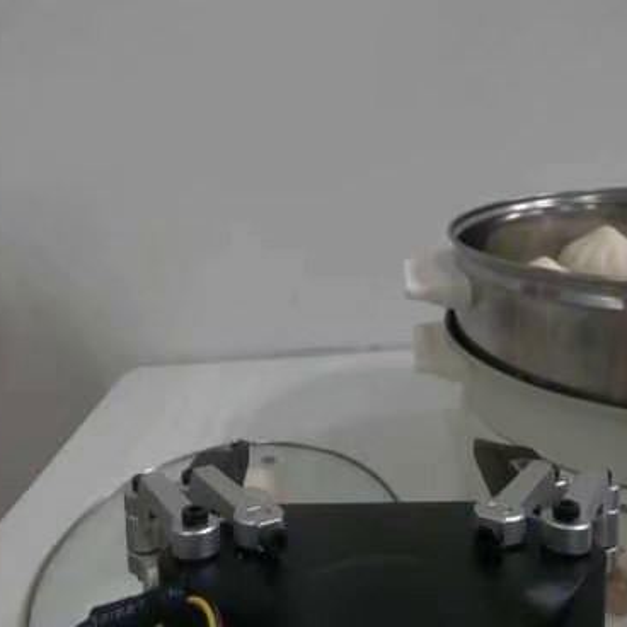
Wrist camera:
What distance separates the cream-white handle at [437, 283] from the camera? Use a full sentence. The camera is separated from the cream-white handle at [437, 283] by 392 mm.
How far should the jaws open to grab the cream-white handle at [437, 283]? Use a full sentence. To fit around the cream-white handle at [437, 283], the fingers should spread 46 mm.
